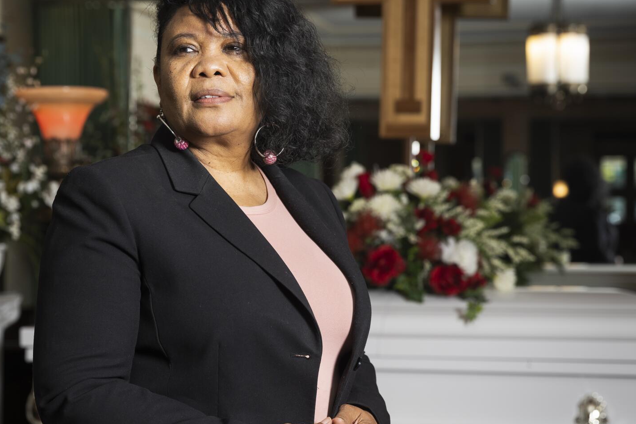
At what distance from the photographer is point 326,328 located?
1289mm

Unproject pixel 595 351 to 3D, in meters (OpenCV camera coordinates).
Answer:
(0.72, 0.36, 2.24)

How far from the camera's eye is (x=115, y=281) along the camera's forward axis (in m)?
1.08

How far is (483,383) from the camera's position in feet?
7.59

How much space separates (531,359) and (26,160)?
1864 millimetres

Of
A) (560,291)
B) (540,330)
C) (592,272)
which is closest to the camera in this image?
(540,330)

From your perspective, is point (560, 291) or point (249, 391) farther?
point (560, 291)

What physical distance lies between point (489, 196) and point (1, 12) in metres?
2.21

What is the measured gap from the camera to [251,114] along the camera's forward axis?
1.31 m

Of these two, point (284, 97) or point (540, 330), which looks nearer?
point (284, 97)

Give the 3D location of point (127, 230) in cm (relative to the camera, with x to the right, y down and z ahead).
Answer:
(-25, 2, 112)

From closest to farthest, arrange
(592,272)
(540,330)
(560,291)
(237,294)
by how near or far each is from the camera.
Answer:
(237,294) → (540,330) → (560,291) → (592,272)

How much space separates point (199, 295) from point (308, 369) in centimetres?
20

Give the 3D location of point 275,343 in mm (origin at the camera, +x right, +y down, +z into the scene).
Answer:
(-59, 184, 1185)

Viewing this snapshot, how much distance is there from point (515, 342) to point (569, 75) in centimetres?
150

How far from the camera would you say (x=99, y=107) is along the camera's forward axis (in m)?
3.51

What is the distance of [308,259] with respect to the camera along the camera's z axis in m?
1.33

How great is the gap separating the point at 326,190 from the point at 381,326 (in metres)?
0.81

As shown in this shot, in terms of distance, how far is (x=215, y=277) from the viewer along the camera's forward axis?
1.16m

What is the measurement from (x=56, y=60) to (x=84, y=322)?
279 cm

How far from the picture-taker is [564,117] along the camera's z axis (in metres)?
3.41

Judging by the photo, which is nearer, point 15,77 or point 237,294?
point 237,294

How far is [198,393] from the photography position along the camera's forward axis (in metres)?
1.15
